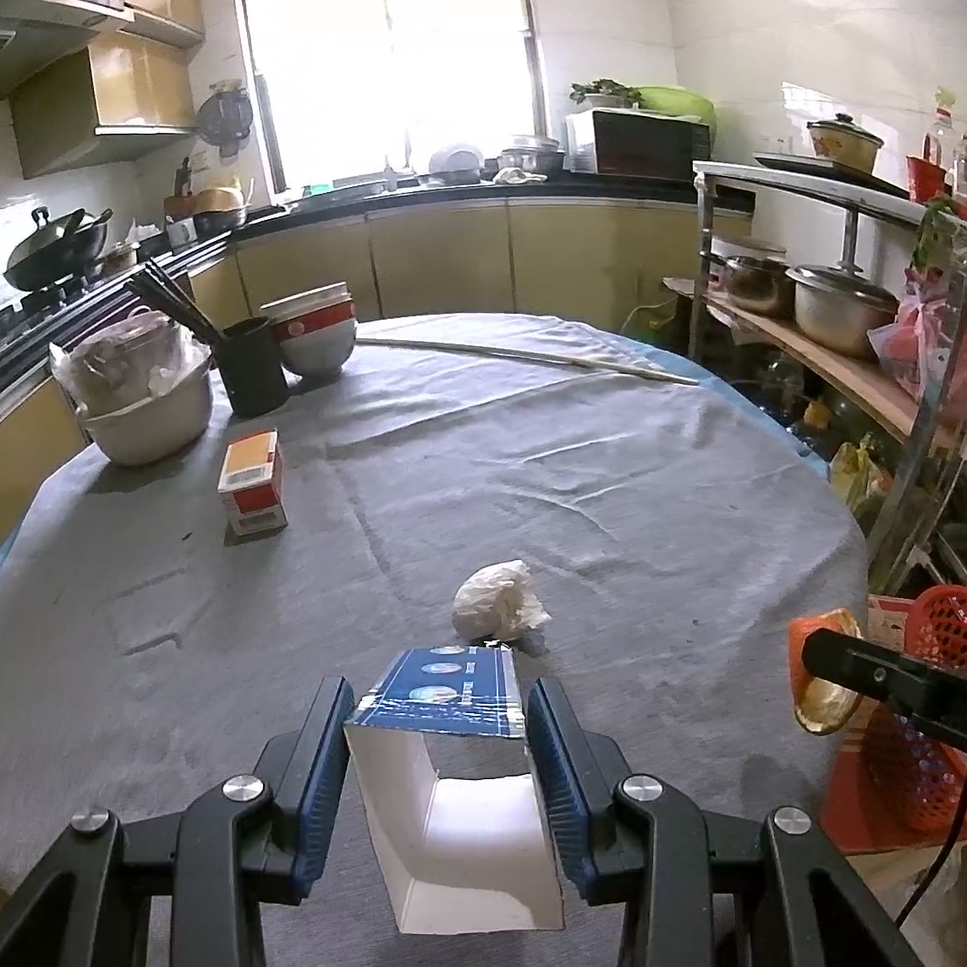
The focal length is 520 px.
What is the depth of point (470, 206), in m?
1.303
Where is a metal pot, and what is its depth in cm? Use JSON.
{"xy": [67, 246], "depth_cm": 83.4}
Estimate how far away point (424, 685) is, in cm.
12.2
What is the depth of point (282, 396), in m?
0.585
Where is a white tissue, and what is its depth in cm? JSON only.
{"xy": [495, 605], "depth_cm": 28.3}
